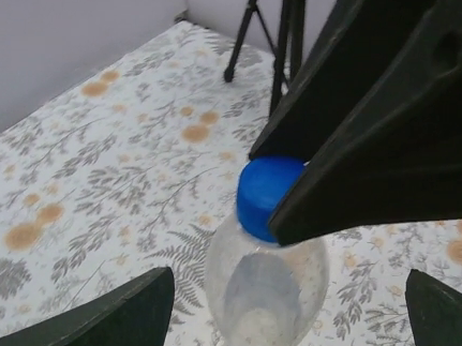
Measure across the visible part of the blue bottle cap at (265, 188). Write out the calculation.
Real size ≈ 3.0 cm
Edges: (248, 233), (278, 157)
Apparent size = √((278 − 248)² + (233 − 157)²) = 82 px
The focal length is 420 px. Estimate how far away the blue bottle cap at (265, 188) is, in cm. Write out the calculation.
Depth = focal length × real size / apparent size = 420 × 3.0 / 82 = 15.4 cm
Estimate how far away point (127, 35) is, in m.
0.747
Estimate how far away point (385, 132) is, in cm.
11.0
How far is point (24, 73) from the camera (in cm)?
61.3
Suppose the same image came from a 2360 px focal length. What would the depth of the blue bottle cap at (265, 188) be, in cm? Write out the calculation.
Depth = focal length × real size / apparent size = 2360 × 3.0 / 82 = 86.3 cm
